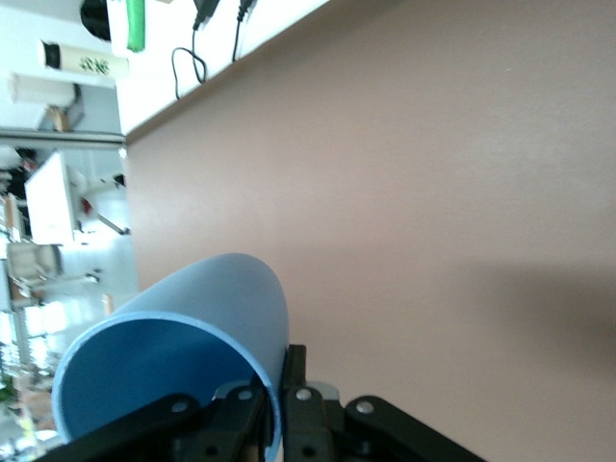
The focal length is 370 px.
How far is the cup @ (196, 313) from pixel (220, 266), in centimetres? 4.6 cm
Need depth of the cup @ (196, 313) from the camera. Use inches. 4.5 in
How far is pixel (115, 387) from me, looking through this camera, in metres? 0.146 m
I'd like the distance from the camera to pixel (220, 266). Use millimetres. 158 mm
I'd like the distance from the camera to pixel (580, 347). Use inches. 13.2 in
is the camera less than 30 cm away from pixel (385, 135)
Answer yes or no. No
